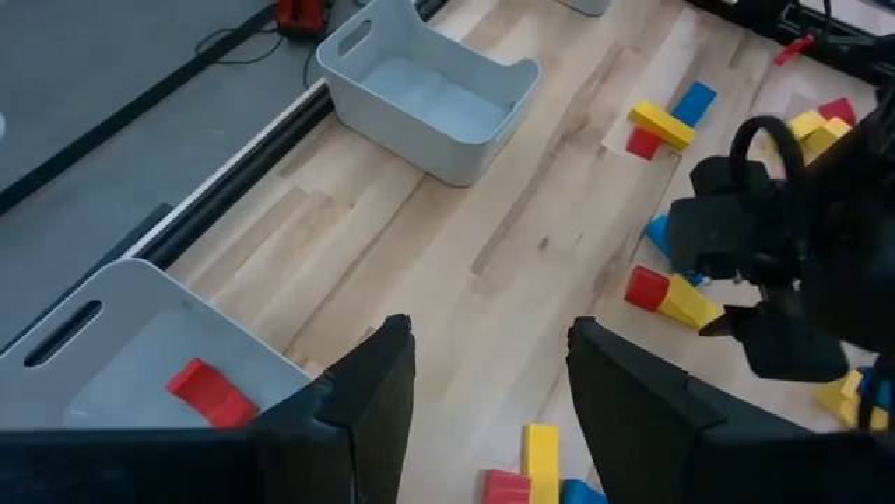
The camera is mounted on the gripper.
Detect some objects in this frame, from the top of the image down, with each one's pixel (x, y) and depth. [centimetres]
- blue block: [698, 98]; 55.0 cm
- gray plastic bin: [441, 105]; 52.0 cm
- yellow block: [650, 116]; 52.4 cm
- yellow block: [806, 123]; 54.2 cm
- red block: [642, 143]; 52.1 cm
- red block: [646, 289]; 42.3 cm
- gray plastic bin: [144, 326]; 37.9 cm
- red block: [199, 384]; 34.5 cm
- yellow block: [540, 441]; 35.8 cm

